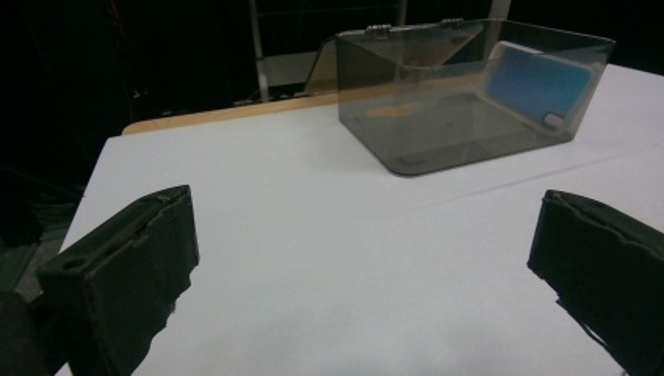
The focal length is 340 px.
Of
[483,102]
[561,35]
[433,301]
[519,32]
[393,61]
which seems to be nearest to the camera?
[433,301]

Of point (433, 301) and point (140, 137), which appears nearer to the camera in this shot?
point (433, 301)

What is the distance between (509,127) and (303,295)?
24.8 centimetres

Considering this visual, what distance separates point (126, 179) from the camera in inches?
12.73

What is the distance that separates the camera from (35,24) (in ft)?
3.657

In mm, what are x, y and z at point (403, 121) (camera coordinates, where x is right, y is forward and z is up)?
(59, 283, 56)

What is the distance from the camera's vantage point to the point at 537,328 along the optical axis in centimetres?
18.5

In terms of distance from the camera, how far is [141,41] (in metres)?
1.605

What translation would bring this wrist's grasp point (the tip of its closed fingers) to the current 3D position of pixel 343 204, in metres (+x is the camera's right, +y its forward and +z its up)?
(0.000, 0.168, -0.006)

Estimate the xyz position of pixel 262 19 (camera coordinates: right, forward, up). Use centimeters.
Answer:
(-33.0, 159.7, 79.7)

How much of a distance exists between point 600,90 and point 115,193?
0.638m

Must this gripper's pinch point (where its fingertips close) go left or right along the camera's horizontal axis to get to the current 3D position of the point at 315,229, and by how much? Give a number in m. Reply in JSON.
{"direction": "left", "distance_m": 0.022}

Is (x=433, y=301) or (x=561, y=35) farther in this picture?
(x=561, y=35)

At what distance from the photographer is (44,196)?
1.291 m

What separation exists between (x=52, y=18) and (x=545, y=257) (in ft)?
5.082

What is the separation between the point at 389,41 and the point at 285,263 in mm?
309

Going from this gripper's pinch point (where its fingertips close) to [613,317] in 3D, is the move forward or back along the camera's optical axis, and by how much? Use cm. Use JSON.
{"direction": "back", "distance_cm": 4.0}

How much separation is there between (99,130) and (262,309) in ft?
4.725

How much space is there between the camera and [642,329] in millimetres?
67

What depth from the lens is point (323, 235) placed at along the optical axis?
25.1 cm

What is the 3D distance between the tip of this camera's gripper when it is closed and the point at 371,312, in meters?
0.105

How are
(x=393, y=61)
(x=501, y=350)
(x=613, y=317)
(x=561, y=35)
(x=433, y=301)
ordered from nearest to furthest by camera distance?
1. (x=613, y=317)
2. (x=501, y=350)
3. (x=433, y=301)
4. (x=393, y=61)
5. (x=561, y=35)

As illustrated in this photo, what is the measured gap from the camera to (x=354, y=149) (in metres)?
0.360

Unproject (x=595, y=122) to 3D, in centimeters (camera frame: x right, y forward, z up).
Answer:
(31.4, 40.2, 7.8)

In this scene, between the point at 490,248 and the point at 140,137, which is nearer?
the point at 490,248

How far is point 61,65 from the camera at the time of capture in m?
1.185

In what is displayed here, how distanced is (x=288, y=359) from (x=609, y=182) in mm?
311
